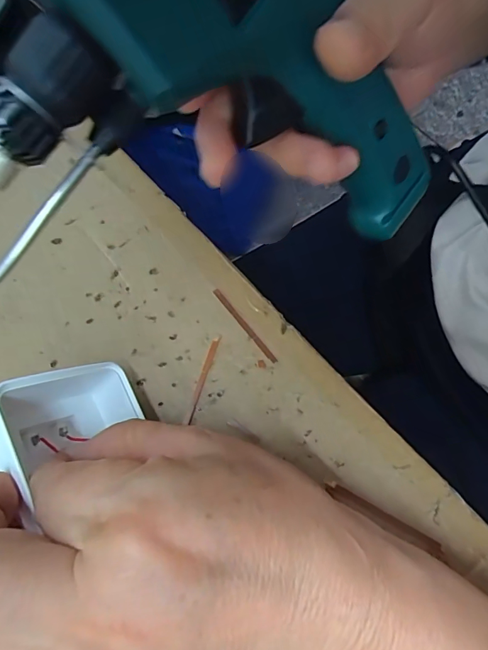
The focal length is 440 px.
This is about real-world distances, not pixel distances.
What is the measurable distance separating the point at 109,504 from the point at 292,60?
0.486ft

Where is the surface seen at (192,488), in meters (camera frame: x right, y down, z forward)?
(-0.014, 0.043, 0.114)

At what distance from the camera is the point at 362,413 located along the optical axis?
0.199 m

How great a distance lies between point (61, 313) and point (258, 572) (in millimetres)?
158

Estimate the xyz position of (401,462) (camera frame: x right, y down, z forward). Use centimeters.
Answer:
(6.9, 6.0, 19.2)

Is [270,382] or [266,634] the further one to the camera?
[270,382]

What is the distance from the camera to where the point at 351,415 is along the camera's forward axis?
199mm

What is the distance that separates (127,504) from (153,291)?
13.0 centimetres

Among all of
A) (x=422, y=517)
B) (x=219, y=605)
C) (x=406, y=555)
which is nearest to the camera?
(x=219, y=605)

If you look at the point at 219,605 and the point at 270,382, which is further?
the point at 270,382

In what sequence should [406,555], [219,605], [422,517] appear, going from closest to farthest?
[219,605] < [406,555] < [422,517]

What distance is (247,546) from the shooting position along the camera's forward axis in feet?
0.373

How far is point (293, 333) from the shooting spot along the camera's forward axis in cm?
21.2

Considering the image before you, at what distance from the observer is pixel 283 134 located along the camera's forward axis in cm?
16.5

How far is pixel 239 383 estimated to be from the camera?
0.206 meters

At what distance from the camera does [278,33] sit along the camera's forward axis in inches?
5.44

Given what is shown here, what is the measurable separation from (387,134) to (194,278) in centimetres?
10.9

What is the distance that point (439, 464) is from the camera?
366 mm

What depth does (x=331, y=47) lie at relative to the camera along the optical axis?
132 mm

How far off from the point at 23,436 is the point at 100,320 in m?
0.065

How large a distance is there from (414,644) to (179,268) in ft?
0.576

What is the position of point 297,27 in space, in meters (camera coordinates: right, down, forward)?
(0.017, -0.095, 0.140)

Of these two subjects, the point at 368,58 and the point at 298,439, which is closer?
the point at 368,58
